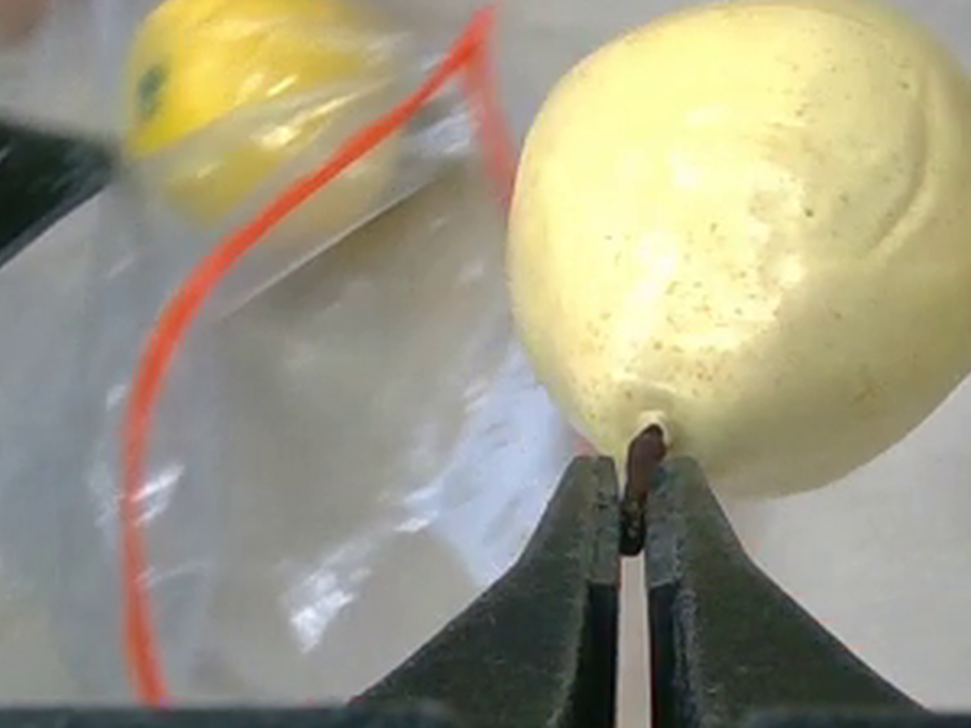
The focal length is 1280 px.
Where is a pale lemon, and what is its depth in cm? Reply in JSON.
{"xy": [762, 237], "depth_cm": 14.9}
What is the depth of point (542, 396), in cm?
35.8
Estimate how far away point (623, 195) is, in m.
0.15
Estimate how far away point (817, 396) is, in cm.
14.9
